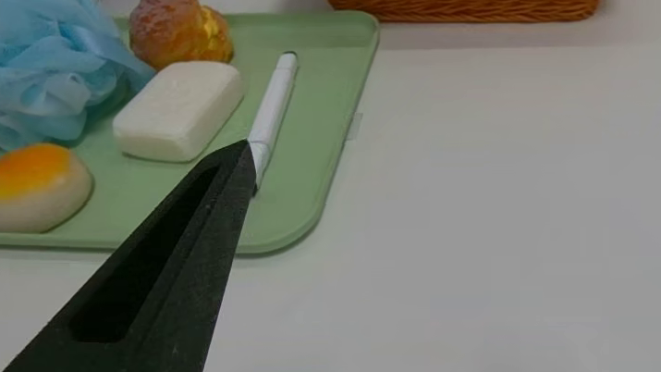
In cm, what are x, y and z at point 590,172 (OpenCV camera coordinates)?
(15.6, -0.8, 34.1)

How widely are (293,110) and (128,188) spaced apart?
12.0cm

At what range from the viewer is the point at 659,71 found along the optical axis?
40.2 centimetres

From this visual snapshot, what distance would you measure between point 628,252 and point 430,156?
136mm

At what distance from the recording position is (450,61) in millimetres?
457

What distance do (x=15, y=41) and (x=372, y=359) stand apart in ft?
1.013

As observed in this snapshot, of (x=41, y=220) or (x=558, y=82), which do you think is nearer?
(x=41, y=220)

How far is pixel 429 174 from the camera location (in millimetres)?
369

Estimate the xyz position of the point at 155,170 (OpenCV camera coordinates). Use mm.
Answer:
(-112, -10, 418)

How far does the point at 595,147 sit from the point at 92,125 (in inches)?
14.11

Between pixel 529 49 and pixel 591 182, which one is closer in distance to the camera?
pixel 591 182

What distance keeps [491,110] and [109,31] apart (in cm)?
27.8

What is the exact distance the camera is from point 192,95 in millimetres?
429

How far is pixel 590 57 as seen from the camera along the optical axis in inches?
16.88

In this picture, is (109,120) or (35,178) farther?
(109,120)

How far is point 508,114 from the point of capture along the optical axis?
398mm

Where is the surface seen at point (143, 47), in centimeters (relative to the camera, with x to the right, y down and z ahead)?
(-13.6, -10.3, 47.5)

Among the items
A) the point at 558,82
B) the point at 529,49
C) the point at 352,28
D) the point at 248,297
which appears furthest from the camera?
the point at 352,28

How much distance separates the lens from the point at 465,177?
14.16 inches

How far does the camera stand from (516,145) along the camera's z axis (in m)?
0.372

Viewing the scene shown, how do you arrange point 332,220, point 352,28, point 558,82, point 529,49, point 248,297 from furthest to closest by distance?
point 352,28, point 529,49, point 558,82, point 332,220, point 248,297

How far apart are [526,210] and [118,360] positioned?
0.290 m

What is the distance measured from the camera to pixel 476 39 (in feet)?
1.555
